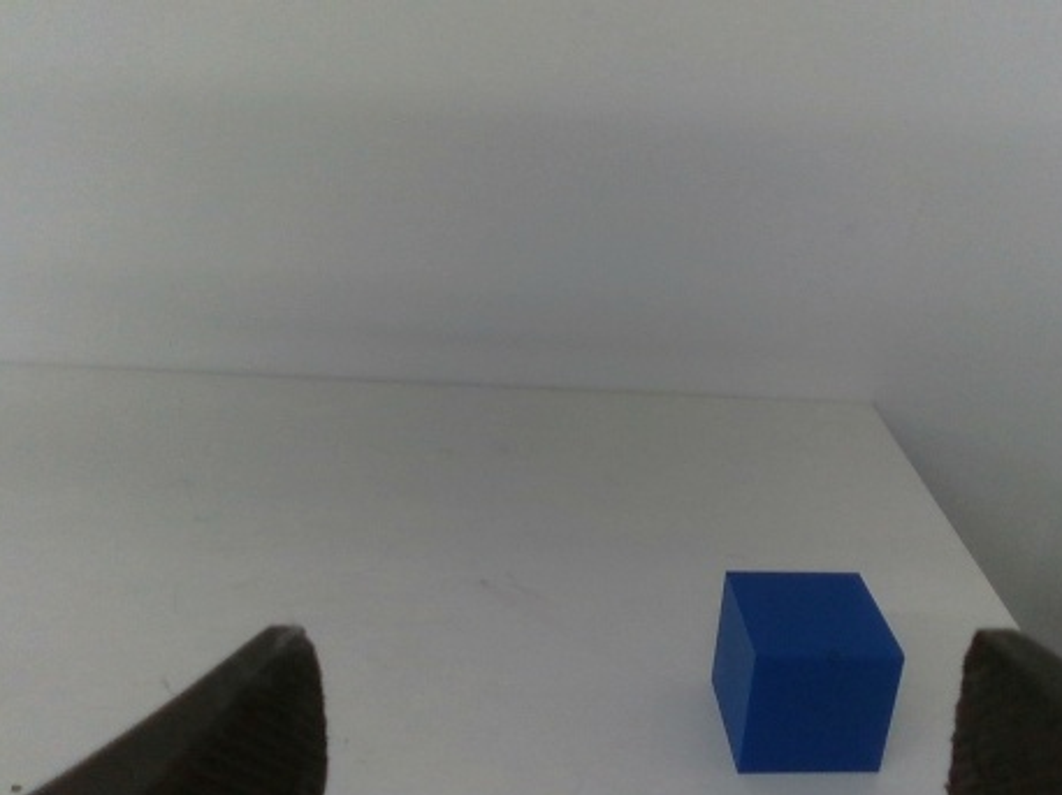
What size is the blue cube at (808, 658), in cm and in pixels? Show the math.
Actual size ≈ 6.7 cm
Opposite edges: (808, 573), (808, 772)
Size in the image = 772 - 573 = 199 px
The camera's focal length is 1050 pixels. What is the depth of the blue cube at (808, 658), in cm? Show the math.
Distance = focal length · actual size / size in the image = 1050 · 6.7 / 199 = 35.4 cm
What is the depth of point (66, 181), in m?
0.605
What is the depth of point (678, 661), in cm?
41.3
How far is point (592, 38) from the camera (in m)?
0.574
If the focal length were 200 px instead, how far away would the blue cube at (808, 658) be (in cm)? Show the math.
Distance = focal length · actual size / size in the image = 200 · 6.7 / 199 = 6.7 cm
